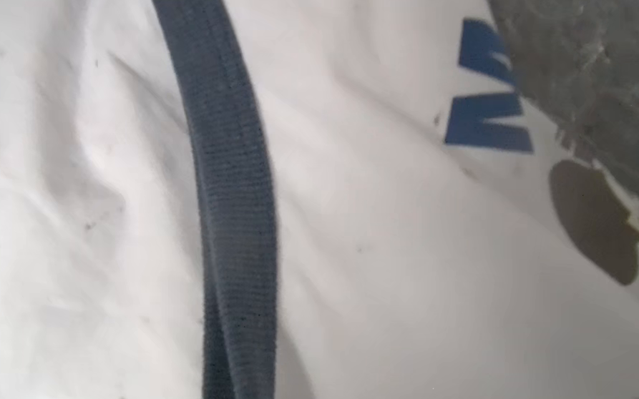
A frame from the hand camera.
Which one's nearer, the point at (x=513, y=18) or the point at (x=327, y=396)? The point at (x=327, y=396).
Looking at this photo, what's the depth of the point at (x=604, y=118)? 157 mm.
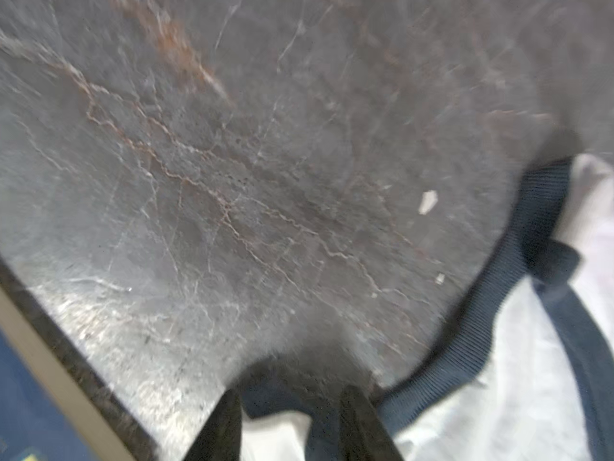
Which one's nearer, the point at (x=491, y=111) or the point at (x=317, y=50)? The point at (x=317, y=50).
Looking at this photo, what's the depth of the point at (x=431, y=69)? 133 mm.
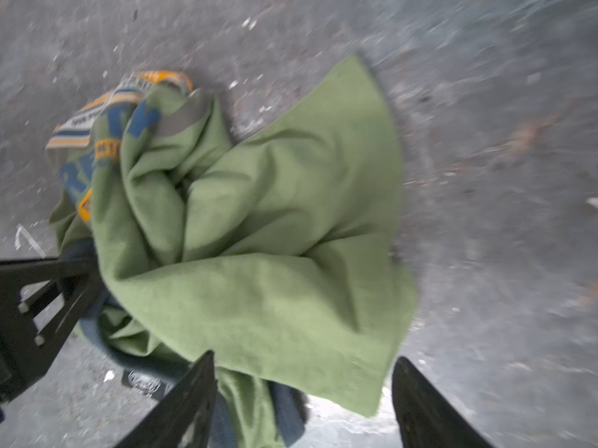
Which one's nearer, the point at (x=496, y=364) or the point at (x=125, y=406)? The point at (x=496, y=364).
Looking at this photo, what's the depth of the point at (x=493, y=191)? 166 mm.
